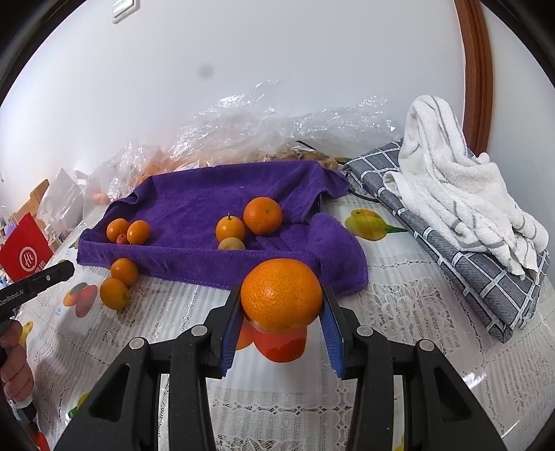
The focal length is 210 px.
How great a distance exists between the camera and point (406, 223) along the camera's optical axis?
21.4 centimetres

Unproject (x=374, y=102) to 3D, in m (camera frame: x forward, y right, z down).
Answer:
(0.281, 0.153, -0.220)

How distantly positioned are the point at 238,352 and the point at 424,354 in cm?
12.4

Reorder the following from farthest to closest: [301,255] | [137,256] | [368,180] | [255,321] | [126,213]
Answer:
[126,213]
[368,180]
[137,256]
[301,255]
[255,321]

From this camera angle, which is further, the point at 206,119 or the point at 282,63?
the point at 206,119

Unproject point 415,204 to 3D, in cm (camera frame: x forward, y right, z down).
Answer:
(19.9, 14.5, -3.3)

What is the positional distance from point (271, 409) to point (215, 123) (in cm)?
44.5

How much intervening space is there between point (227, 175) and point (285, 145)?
0.108 meters

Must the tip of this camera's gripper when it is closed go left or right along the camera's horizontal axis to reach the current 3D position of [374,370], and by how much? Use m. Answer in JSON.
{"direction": "right", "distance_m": 0.029}

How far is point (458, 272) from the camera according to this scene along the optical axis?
143 millimetres

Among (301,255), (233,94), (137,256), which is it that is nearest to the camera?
(301,255)

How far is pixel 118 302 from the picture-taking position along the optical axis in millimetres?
158

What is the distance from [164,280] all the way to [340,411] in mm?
199

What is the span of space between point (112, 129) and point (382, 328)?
702 mm

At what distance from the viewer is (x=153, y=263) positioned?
18.7 centimetres

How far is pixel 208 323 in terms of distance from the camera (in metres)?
0.081

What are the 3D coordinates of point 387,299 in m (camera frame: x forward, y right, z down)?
(0.157, 0.088, 0.053)

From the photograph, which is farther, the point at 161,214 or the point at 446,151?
the point at 161,214

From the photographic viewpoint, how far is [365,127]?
270 mm

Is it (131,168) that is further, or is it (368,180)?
(131,168)

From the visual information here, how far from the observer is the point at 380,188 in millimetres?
244

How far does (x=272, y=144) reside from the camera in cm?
32.5

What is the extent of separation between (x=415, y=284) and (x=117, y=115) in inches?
27.33

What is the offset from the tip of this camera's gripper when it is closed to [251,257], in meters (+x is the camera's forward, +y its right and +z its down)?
(0.036, -0.025, -0.019)

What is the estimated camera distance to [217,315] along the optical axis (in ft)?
0.284

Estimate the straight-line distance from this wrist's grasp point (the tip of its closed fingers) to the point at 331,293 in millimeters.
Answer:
34

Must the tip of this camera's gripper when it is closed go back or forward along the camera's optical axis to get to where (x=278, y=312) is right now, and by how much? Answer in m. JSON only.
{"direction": "back", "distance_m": 0.035}
